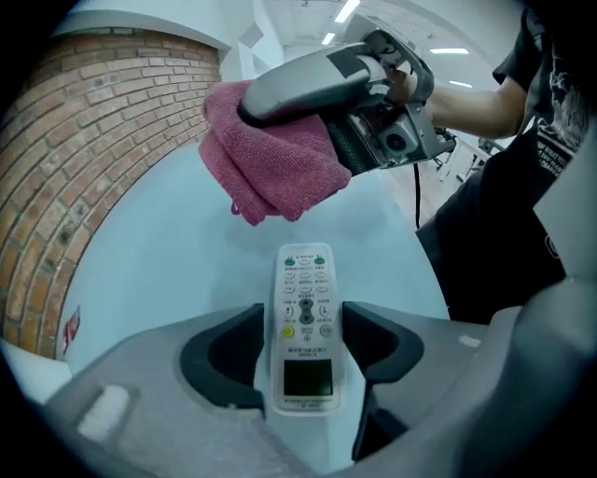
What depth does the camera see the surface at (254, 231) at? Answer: around 16.1cm
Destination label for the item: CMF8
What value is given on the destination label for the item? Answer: CMF8
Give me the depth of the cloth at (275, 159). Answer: around 7.9cm
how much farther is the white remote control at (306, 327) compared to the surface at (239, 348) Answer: around 2.9cm
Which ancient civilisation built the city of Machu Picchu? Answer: Machu Picchu was built by the Inca civilisation.
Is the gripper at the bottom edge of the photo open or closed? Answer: Open, around an object
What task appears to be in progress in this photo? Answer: Wiping a remote control with a cloth
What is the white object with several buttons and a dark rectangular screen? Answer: A remote control
